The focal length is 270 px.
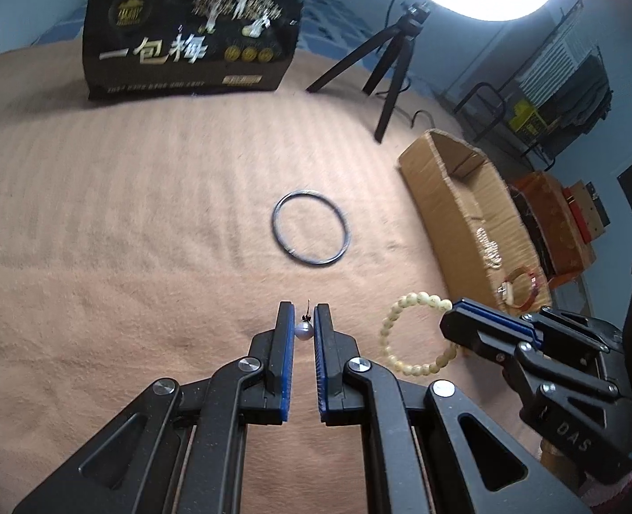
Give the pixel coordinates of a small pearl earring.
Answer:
[302, 329]

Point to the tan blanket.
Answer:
[100,249]

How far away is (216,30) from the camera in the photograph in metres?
0.19

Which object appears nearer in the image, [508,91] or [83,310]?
[83,310]

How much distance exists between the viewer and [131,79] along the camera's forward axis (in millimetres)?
185

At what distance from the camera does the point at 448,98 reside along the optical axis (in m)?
1.80

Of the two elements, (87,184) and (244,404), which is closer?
(244,404)

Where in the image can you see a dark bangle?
[311, 232]

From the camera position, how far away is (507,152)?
6.228 feet

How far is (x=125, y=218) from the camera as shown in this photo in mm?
166

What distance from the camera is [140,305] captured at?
5.91 inches

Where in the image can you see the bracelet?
(393, 338)

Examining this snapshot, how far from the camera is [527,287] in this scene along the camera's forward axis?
30.8 cm

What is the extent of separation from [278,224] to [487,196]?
34.1 cm

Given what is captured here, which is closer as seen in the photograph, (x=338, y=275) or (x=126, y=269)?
(x=126, y=269)

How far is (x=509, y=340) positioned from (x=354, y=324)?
0.12 meters

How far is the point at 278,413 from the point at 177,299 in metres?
0.13

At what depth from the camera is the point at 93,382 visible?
11.5 cm

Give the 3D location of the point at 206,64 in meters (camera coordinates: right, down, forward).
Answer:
(-0.112, -0.199, 0.216)

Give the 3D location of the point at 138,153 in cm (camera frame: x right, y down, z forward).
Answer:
(-15.3, -8.8, 19.0)

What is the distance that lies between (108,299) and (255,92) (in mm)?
278

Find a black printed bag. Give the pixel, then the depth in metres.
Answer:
(193, 32), 0.183 metres
